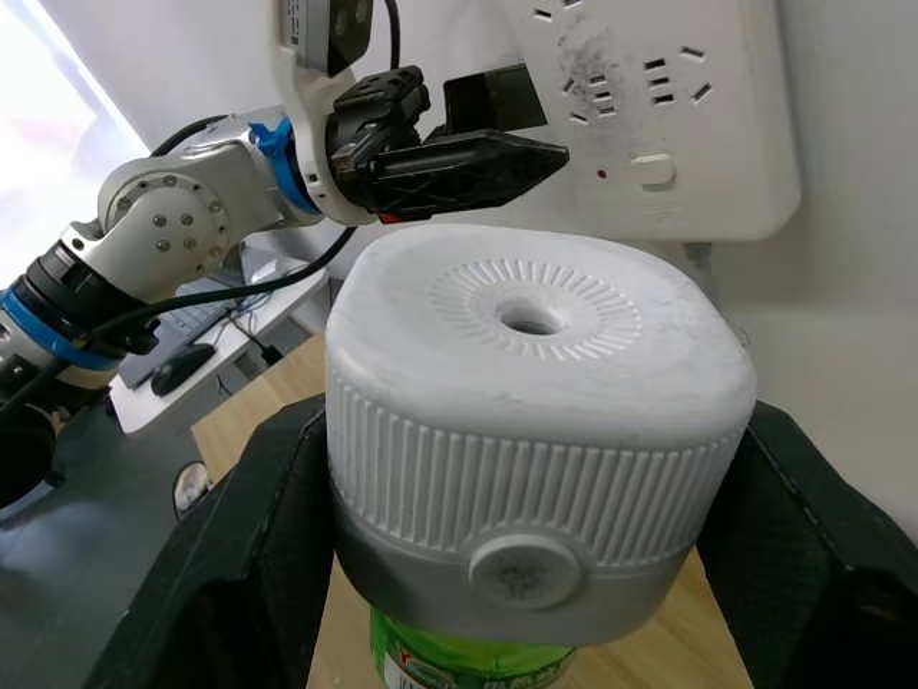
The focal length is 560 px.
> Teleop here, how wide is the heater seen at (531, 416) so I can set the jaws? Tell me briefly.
About 5.1 cm across.
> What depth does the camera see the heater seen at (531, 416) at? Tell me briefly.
6.1 cm, roughly.
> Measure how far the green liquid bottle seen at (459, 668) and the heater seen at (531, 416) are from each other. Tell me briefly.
That's roughly 5.0 cm.
